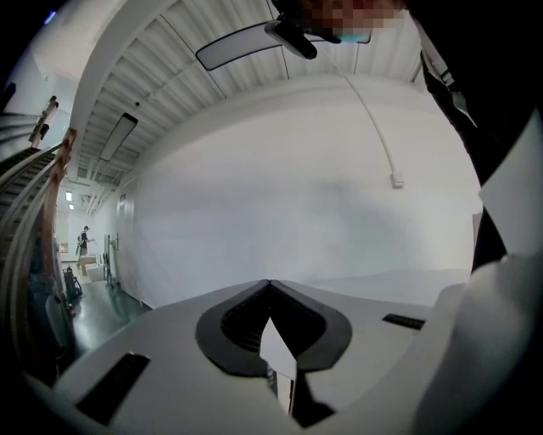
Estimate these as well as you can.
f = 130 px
How much more distant than the surface at (278, 187) is the surface at (153, 252)?
A: 16.5 cm B: 8.2 cm C: 32.9 cm
C
How much more distant than the surface at (343, 185) is the surface at (222, 171)?
A: 33.6 cm B: 24.0 cm C: 47.0 cm
B
How much more distant than the surface at (290, 267) is the surface at (204, 166)?
A: 37.3 cm B: 25.8 cm
B
How far into the scene is the surface at (289, 122), counting from the camera?
A: 86.1 cm B: 168.4 cm
A
Calculate the distance from the surface at (278, 187) to the surface at (204, 166).
A: 15.6 cm B: 72.2 cm C: 7.2 cm D: 33.5 cm
B
How far would I have to move to get from the surface at (289, 122) to the surface at (222, 171) in a straight line?
A: 206.3 cm B: 116.8 cm C: 66.1 cm D: 37.4 cm
C
